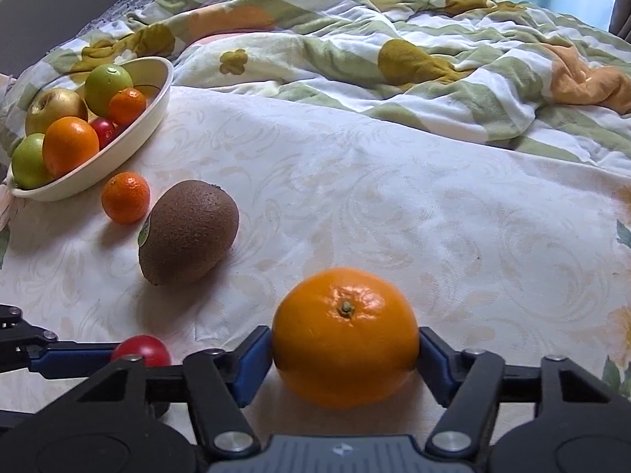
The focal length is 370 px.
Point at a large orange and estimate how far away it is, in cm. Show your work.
Location: (345, 336)
Opposite edges: (272, 337), (418, 337)
Apparent size = 418 - 272 = 146 px
True size: about 4.9 cm
Depth = focal length * true size / apparent size = 370 * 4.9 / 146 = 12.4 cm
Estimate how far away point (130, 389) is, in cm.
6.9
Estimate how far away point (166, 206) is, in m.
0.173
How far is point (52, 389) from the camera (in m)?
0.160
